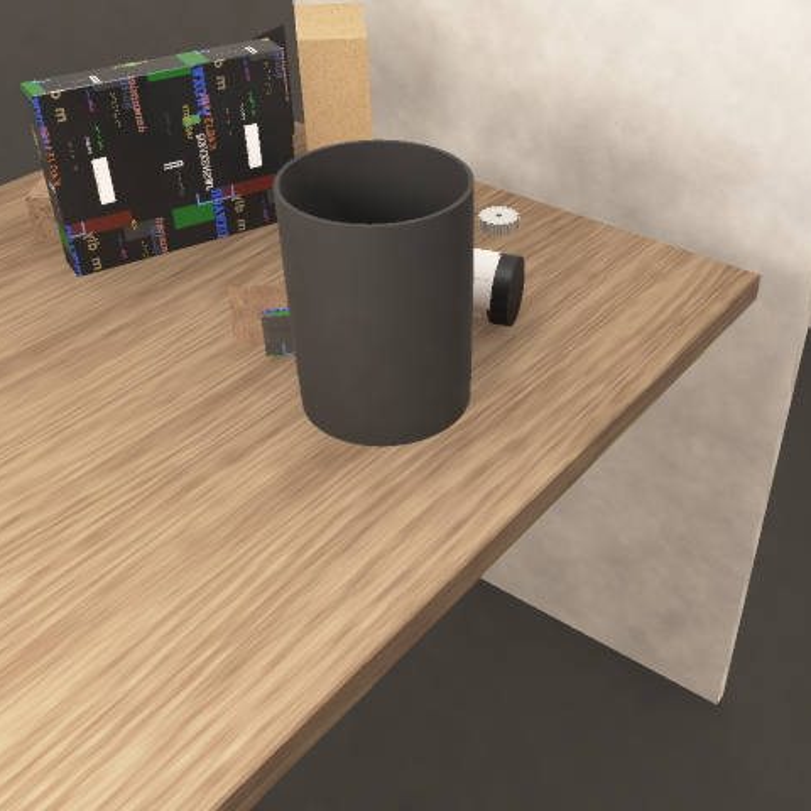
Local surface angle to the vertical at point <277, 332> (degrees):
0 deg
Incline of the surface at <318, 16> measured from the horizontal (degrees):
0 deg
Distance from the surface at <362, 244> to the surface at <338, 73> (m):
0.423 metres
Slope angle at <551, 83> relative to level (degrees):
90 deg
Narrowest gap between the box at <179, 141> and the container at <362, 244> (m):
0.245 metres
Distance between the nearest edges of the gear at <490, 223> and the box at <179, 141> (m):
0.184 metres
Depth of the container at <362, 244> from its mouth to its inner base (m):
0.181 metres
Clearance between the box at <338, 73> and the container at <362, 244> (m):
0.283 metres
